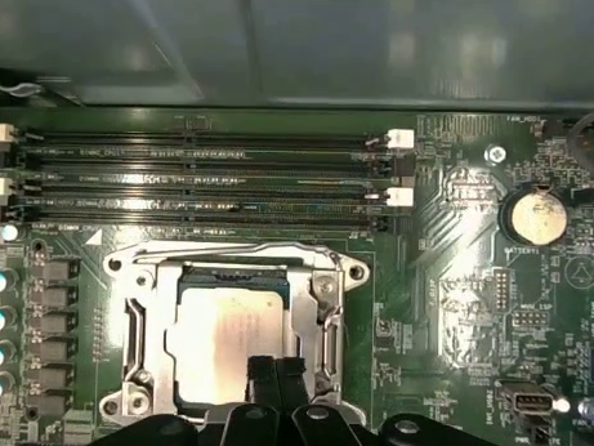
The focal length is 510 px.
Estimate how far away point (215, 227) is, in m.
0.199
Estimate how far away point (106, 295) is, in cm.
20.1
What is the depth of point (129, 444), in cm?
10.2
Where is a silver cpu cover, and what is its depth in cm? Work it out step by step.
Location: (210, 306)
Endpoints: (127, 332), (342, 334)
Apparent span = sqrt((342 - 127)^2 + (334 - 332)^2) = 215 px
Real span ≈ 8.2 cm
Depth = focal length * real span / apparent span = 510 * 8.2 / 215 = 19.5 cm
